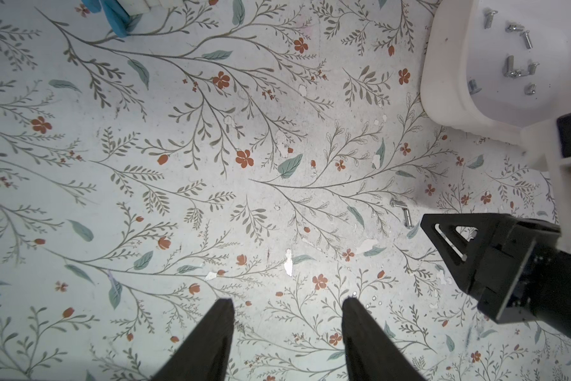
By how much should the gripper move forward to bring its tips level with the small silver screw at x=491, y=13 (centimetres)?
24.9
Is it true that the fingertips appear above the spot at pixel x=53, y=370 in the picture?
yes
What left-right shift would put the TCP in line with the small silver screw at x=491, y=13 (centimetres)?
right by 23.6
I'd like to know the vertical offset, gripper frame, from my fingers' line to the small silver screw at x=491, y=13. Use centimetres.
up by 14.6
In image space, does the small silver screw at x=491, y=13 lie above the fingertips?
yes
